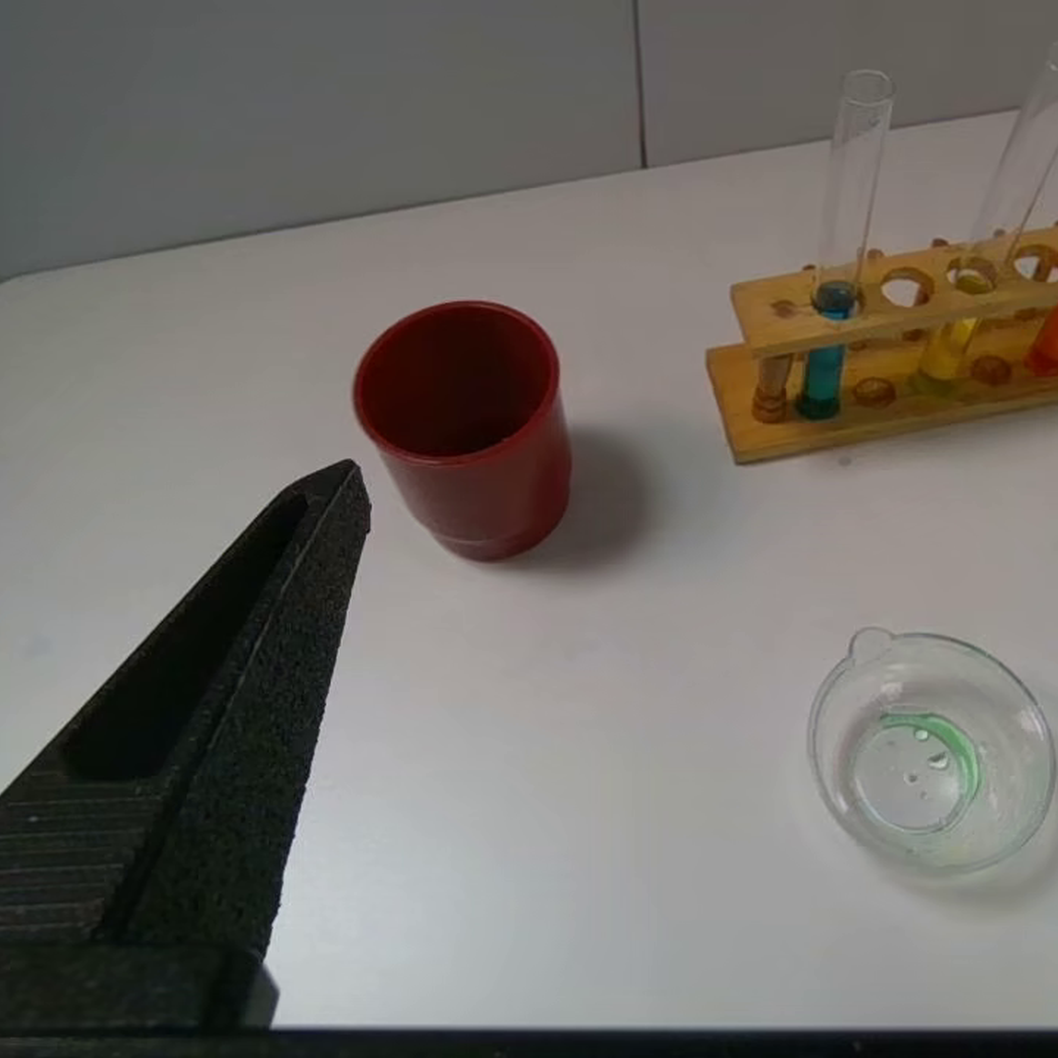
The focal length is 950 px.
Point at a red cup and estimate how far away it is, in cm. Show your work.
Position in the image: (456, 376)
Edge pixels: (415, 313), (545, 539)
Apparent span = sqrt((545 - 415)^2 + (539 - 313)^2) = 261 px
Physical span ≈ 11.2 cm
Distance from the camera = focal length * physical span / apparent span = 950 * 11.2 / 261 = 40.8 cm
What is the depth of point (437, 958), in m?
0.35
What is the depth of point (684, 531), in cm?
44.4
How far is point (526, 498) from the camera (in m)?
0.40
